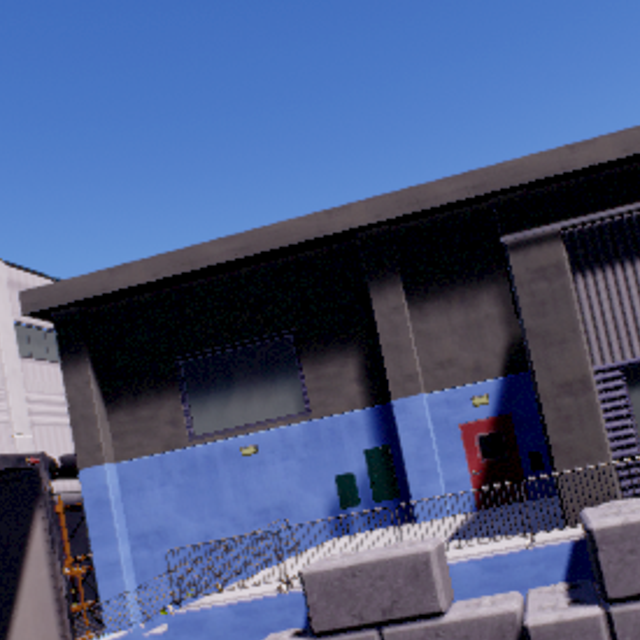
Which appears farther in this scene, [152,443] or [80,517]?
[80,517]

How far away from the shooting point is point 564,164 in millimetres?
20152

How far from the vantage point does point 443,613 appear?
31.9 ft

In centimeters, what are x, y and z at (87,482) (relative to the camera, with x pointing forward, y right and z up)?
(2335, -699, -512)

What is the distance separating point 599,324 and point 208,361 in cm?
1391

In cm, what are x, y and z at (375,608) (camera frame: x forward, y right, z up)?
(995, 79, -404)

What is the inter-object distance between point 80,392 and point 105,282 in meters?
3.47

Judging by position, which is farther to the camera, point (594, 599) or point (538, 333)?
point (538, 333)

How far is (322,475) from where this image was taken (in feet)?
71.3

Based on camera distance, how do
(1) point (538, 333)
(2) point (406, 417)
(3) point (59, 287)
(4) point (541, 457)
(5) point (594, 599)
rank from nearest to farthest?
(5) point (594, 599), (1) point (538, 333), (4) point (541, 457), (2) point (406, 417), (3) point (59, 287)

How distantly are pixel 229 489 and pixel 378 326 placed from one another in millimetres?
6699

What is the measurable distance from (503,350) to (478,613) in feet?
38.6

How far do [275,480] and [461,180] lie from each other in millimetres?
10195

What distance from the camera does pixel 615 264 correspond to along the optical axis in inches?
487

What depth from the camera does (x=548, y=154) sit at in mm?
20331

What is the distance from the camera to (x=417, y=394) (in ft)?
68.2

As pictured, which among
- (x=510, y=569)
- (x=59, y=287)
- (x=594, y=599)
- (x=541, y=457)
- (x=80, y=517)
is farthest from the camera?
(x=80, y=517)

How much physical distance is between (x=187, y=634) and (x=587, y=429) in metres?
7.32

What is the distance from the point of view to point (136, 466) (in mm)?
23518

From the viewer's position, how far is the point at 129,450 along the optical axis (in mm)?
23687

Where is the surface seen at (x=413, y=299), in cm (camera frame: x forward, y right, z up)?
(2150, 277, 51)

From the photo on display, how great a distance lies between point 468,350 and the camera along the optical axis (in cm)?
2079

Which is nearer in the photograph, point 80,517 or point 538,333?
point 538,333
